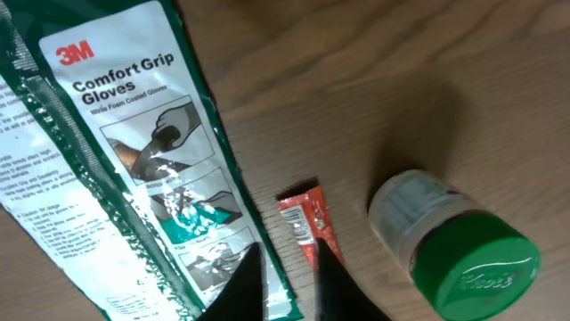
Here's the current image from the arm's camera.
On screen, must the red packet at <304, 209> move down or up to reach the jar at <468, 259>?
down
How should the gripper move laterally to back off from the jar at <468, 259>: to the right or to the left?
left
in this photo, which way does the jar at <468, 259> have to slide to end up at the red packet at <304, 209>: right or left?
left
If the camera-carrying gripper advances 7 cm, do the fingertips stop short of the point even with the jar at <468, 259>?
no
